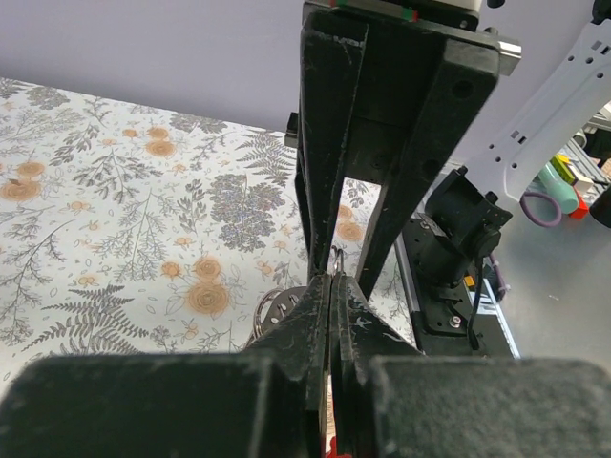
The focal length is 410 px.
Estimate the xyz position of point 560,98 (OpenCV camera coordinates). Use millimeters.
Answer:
(251, -129, 382)

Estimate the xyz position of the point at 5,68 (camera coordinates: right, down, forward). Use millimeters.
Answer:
(-466, -251, 682)

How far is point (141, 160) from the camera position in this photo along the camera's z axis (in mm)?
594

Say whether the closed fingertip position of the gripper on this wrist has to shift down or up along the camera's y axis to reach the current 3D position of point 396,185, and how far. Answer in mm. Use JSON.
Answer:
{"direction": "up", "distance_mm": 38}

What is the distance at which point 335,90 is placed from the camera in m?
0.144

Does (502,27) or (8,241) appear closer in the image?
(8,241)

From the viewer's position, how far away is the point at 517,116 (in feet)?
1.354

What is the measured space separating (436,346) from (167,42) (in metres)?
0.591

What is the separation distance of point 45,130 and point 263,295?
1.314 feet

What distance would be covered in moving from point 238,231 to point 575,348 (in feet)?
1.508

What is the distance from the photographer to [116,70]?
2.240ft

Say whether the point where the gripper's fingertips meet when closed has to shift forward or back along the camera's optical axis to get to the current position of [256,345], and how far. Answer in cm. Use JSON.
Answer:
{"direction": "back", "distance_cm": 6.6}

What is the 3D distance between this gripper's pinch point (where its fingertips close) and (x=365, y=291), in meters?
0.041

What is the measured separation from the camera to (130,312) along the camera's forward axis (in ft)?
1.380

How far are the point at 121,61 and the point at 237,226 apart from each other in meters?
0.357

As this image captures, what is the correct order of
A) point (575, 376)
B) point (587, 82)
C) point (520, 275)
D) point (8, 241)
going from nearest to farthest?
point (575, 376) < point (587, 82) < point (8, 241) < point (520, 275)

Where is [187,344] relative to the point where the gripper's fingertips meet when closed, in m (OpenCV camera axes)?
(-0.124, 0.092, 0.258)

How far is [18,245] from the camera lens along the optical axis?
0.453 metres

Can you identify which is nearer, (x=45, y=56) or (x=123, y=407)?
(x=123, y=407)

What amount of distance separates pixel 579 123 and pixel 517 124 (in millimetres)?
57

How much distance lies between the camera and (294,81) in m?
0.696

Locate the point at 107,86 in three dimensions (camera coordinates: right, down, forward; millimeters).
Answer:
(-322, -233, 700)

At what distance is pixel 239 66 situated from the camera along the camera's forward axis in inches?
26.71

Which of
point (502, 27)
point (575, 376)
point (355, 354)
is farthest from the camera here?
point (502, 27)

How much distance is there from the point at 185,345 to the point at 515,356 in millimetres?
373

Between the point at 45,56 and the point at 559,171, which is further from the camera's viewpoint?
the point at 559,171

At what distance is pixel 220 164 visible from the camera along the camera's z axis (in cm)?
62.4
